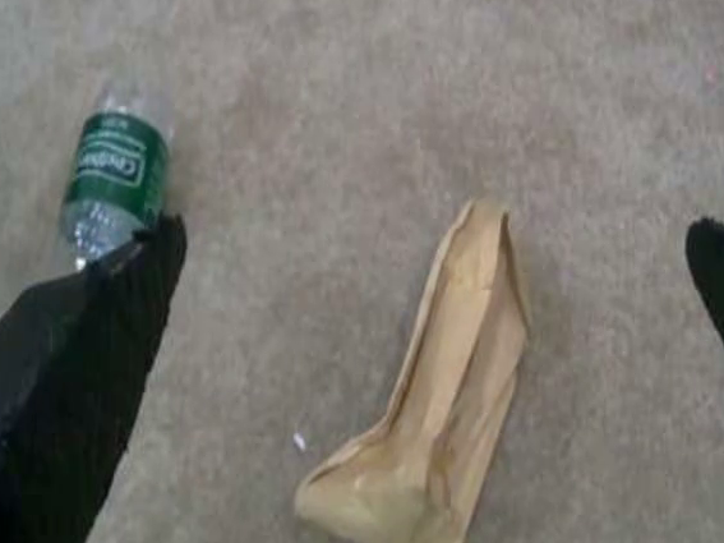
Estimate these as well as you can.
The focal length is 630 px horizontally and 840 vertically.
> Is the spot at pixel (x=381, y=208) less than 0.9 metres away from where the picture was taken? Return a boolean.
True
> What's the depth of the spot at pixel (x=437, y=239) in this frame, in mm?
Roughly 414 millimetres
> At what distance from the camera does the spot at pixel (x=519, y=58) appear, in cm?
Roughly 48.1 centimetres
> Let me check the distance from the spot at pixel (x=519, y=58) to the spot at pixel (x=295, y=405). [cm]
Roughly 27.0 centimetres
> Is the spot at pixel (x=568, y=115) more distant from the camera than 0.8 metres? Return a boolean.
False
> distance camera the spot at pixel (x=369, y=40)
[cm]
Roughly 50.7 centimetres
